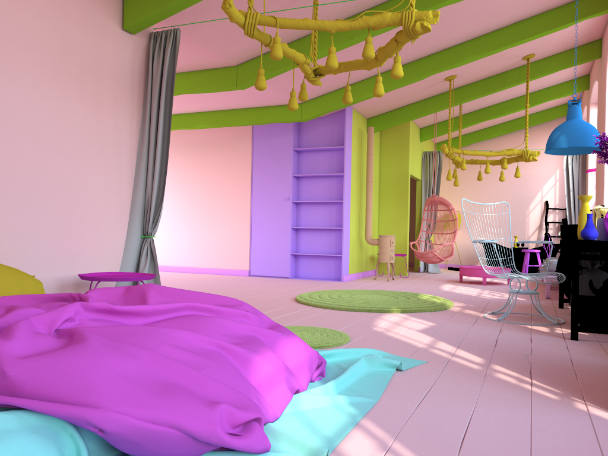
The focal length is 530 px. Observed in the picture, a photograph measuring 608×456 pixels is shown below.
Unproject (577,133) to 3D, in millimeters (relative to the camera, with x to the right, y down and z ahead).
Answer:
(2601, -953, 5008)

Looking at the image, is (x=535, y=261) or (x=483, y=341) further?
(x=535, y=261)

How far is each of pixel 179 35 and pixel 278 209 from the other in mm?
4800

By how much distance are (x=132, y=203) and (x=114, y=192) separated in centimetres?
24

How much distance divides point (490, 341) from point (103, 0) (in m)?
4.37

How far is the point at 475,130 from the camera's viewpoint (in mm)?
13177

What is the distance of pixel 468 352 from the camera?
3.74m

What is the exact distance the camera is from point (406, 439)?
211cm

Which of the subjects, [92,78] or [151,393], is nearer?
[151,393]

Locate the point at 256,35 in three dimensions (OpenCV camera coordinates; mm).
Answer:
(-380, -1574, 4182)

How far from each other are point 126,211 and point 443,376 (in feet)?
10.8

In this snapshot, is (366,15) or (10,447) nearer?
(10,447)

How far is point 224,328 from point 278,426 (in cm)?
58

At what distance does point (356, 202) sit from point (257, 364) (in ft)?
24.7

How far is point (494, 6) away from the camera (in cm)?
664

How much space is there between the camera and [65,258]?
431cm

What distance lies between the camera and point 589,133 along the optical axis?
499cm

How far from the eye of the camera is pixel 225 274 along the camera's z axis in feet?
32.8

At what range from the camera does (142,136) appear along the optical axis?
5.07 metres

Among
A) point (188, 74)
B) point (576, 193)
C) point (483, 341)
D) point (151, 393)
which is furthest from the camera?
point (576, 193)

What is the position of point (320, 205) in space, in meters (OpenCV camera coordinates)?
(0.31, -0.52, 9.50)

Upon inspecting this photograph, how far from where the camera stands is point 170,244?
34.6 ft

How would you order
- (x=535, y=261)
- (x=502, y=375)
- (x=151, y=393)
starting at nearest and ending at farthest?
1. (x=151, y=393)
2. (x=502, y=375)
3. (x=535, y=261)
